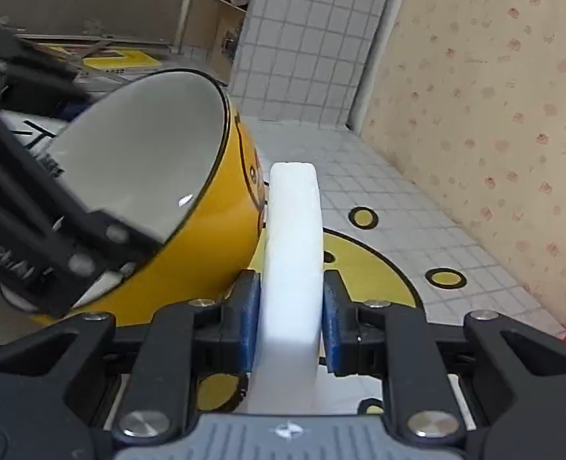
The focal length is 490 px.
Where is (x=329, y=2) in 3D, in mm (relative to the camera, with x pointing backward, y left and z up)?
(-413, -43, 206)

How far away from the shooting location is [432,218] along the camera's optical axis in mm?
372

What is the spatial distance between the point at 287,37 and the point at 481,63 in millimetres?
175

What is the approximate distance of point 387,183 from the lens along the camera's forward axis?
1.339 ft

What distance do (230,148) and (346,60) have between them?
35.1 cm

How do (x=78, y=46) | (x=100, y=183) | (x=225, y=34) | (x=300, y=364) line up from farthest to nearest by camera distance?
(x=225, y=34), (x=78, y=46), (x=100, y=183), (x=300, y=364)

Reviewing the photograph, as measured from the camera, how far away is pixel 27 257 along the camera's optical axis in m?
0.125

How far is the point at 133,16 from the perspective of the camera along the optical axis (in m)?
0.547

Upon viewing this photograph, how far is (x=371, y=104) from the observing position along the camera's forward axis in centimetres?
47.0

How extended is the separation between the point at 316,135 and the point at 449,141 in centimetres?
13.3

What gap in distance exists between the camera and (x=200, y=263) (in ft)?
0.448

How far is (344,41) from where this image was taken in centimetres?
44.2

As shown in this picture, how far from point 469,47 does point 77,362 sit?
368mm

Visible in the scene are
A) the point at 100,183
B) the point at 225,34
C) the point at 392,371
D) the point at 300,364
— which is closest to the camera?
the point at 392,371

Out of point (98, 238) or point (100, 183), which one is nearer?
point (98, 238)

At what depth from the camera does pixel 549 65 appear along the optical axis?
285 mm

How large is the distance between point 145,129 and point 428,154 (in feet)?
0.911

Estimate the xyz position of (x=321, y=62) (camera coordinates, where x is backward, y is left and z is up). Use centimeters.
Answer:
(-44.6, -3.7, 15.8)

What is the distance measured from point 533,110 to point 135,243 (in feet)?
0.927

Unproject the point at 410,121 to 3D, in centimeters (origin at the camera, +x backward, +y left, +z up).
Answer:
(-42.1, -11.4, 9.6)

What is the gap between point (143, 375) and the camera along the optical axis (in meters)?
0.069

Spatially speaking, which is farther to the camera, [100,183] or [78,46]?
[78,46]

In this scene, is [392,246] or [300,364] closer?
[300,364]
